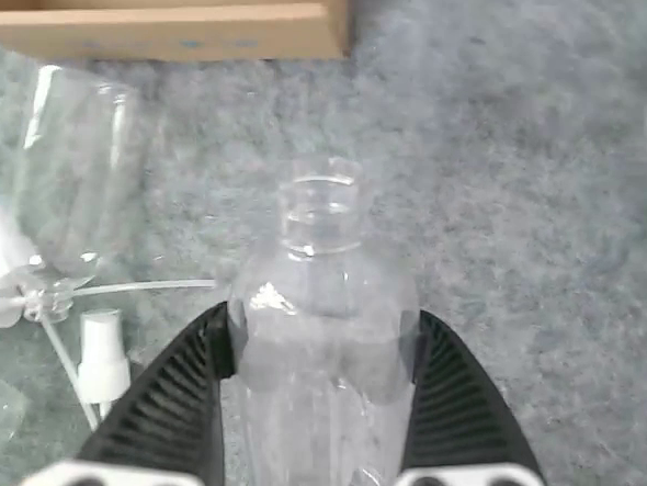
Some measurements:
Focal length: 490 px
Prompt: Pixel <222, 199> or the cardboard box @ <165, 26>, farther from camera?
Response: Pixel <222, 199>

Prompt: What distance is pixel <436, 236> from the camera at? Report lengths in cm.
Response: 22.8 centimeters

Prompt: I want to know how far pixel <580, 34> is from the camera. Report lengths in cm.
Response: 21.5 centimeters

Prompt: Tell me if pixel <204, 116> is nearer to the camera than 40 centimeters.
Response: Yes

